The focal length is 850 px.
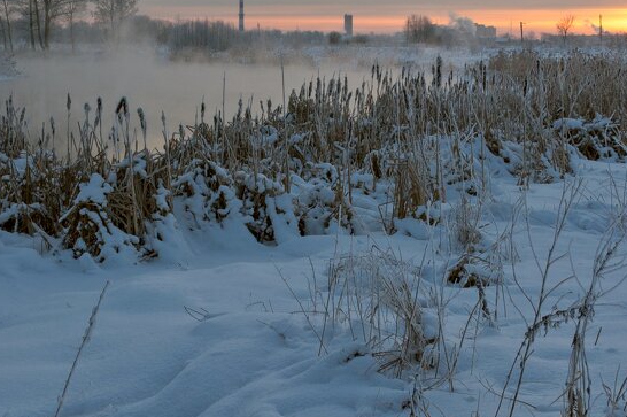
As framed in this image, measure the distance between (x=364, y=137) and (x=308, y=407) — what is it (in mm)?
5525

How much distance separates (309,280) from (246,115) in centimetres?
296

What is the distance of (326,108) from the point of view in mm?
8262

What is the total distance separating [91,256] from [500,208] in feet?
9.49

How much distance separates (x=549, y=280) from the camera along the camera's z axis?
14.3ft

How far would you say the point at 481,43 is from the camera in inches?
1425

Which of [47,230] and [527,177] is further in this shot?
[527,177]

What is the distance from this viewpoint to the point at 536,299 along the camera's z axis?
3.98m

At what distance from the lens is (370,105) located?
8.77 meters

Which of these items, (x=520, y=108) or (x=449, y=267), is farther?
(x=520, y=108)

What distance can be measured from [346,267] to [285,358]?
52 centimetres

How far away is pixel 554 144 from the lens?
8.29 metres

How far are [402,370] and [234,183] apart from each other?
3.32 meters

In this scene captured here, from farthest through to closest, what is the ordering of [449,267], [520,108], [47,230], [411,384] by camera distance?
[520,108]
[47,230]
[449,267]
[411,384]

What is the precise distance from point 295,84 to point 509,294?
708 inches

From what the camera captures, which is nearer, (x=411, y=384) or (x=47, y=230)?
(x=411, y=384)

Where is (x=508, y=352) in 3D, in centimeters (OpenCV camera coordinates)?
(68, 50, 310)

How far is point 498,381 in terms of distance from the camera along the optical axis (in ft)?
9.31

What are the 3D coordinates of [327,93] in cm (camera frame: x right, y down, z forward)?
(14, -115, 844)

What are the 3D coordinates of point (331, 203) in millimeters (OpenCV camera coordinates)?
(121, -39, 6115)

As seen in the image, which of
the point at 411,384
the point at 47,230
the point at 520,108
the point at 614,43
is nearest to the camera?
the point at 411,384

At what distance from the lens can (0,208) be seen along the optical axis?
5.56 m

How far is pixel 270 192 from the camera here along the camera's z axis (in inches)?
235
